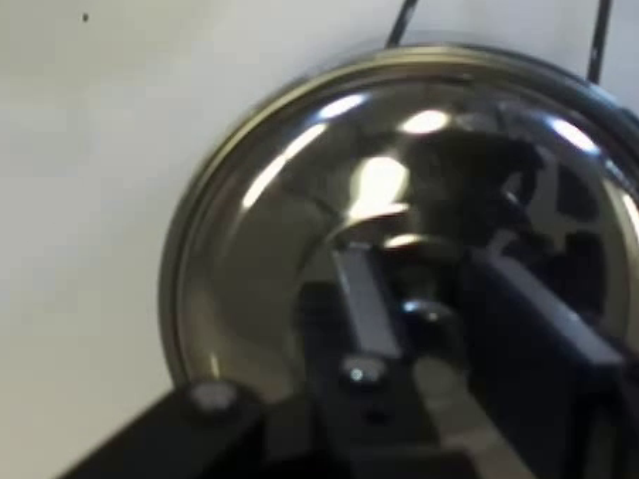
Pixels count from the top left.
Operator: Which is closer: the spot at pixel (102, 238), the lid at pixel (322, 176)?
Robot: The lid at pixel (322, 176)
